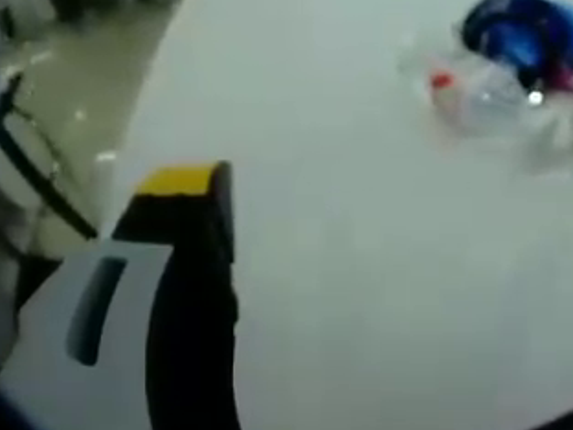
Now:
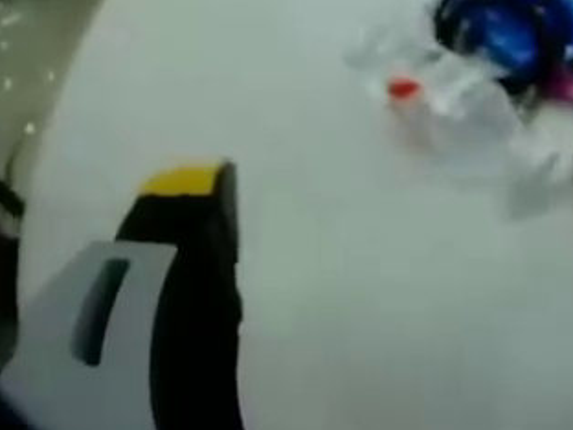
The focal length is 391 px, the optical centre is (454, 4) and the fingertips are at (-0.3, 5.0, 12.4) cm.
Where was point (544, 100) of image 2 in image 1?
[549, 89]
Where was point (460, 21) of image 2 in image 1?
[481, 34]
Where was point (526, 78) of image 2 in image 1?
[534, 73]
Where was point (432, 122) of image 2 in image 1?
[465, 104]
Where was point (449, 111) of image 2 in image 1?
[479, 93]
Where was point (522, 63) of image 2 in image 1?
[531, 63]
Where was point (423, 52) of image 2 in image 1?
[456, 54]
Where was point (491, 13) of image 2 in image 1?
[505, 27]
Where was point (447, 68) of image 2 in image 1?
[474, 64]
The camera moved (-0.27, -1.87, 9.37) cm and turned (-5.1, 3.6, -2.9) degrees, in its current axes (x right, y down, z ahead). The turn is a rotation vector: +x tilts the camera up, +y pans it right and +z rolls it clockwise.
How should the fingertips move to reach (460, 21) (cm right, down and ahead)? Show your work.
Same point in image 1: (481, 34)
Lens distortion: small
With the camera's turn undone = (481, 34) rotated by (5.1, -3.6, 2.9) degrees = (456, 0)
Shift in y = 0 - 21 = -21 px
Pixels from centre = 0 - 4 = -4 px
Depth = (focal length * move down - pixels from centre * move ahead) / shift = (391 * (-1.87) - (-4) * 9.37) / (-21) = (-731.17 - (-37.48)) / (-21) = -693.69 / (-21) = 33.0 cm
Right of the camera = (x - centre x) * depth / focal length = (460 - 454) * 33.0 / 391 = 0.5 cm
Down from the camera = (y - centre y) * depth / focal length = (21 - 4) * 33.0 / 391 = 1.4 cm
From the fingertips = (right, down, depth) - fingertips = (0.5, 1.4, 33.0) - (-0.3, 5.0, 12.4) = (0.8, -3.6, 20.6) cm
Between the fingers? no
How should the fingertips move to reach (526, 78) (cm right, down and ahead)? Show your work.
Same point in image 1: (534, 73)
Lens distortion: small
With the camera's turn undone = (534, 73) rotated by (5.1, -3.6, 2.9) degrees = (505, 40)
Shift in y = 40 - 78 = -38 px
Pixels from centre = 40 - 4 = 36 px
Depth = (focal length * move down - pixels from centre * move ahead) / shift = (391 * (-1.87) - 36 * 9.37) / (-38) = (-731.17 - 337.32) / (-38) = -1068.49 / (-38) = 28.1 cm
Right of the camera ~ 5.3 cm
Down from the camera ~ 5.5 cm
From the fingertips = (right, down, depth) - fingertips = (5.3, 5.5, 28.1) - (-0.3, 5.0, 12.4) = (5.6, 0.5, 15.7) cm
Between the fingers? no
